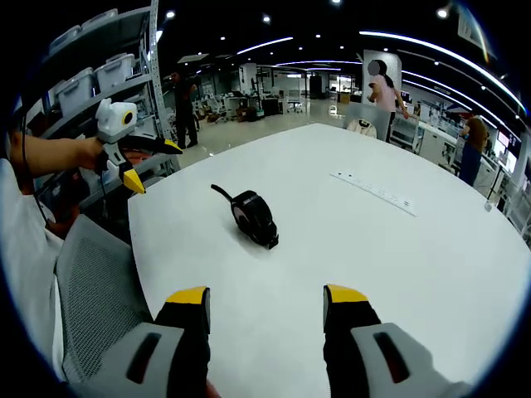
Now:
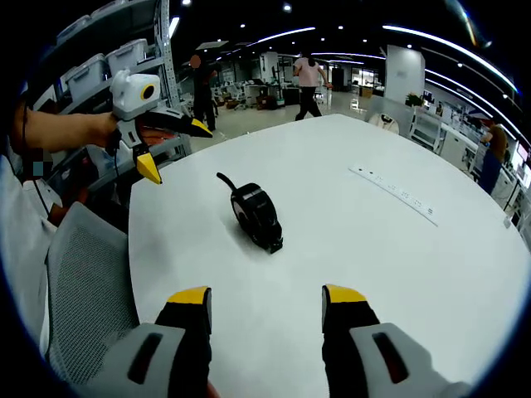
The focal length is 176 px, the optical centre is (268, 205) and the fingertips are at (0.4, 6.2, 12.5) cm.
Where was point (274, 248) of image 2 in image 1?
[272, 244]
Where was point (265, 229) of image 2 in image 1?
[263, 229]
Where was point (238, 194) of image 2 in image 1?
[238, 200]
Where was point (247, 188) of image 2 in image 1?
[245, 195]
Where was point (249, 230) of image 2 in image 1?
[248, 230]
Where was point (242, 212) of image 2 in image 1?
[243, 215]
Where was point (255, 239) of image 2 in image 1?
[255, 237]
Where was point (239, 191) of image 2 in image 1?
[238, 197]
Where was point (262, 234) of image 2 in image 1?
[260, 233]
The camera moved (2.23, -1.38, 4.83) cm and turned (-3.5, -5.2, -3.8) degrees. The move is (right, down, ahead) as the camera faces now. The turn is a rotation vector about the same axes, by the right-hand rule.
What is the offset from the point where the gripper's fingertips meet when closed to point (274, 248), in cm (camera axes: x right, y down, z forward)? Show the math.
Same point in image 1: (272, 244)
Lens distortion: small
Corrected for the turn = (272, 244) rotated by (3.5, 5.2, 3.8) degrees = (286, 234)
Shift in y = 234 - 248 = -14 px
Pixels from centre = 234 - 205 = 29 px
Depth = (focal length * move down - pixels from centre * move ahead) / shift = (176 * (-1.38) - 29 * 4.83) / (-14) = (-242.88 - 140.07) / (-14) = -382.95 / (-14) = 27.4 cm
Right of the camera: about 1.0 cm
Down from the camera: about 6.9 cm
From the fingertips = (right, down, depth) - fingertips = (1.0, 6.9, 27.4) - (0.4, 6.2, 12.5) = (0.6, 0.7, 14.9) cm
Between the fingers? no
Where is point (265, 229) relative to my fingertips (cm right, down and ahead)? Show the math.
Same point in image 1: (263, 229)
Lens distortion: small
Corrected for the turn = (263, 229) rotated by (3.5, 5.2, 3.8) degrees = (278, 218)
Shift in x = 278 - 265 = 13 px
Pixels from centre = 278 - 268 = 10 px
Depth = (focal length * move right - pixels from centre * move ahead) / shift = (176 * 2.23 - 10 * 4.83) / 13 = (392.48 - 48.3) / 13 = 344.18 / 13 = 26.5 cm
Right of the camera = (x - centre x) * depth / focal length = (265 - 268) * 26.5 / 176 = -0.5 cm
Down from the camera = (y - centre y) * depth / focal length = (229 - 205) * 26.5 / 176 = 3.6 cm
From the fingertips = (right, down, depth) - fingertips = (-0.5, 3.6, 26.5) - (0.4, 6.2, 12.5) = (-0.9, -2.6, 14.0) cm
Between the fingers? no
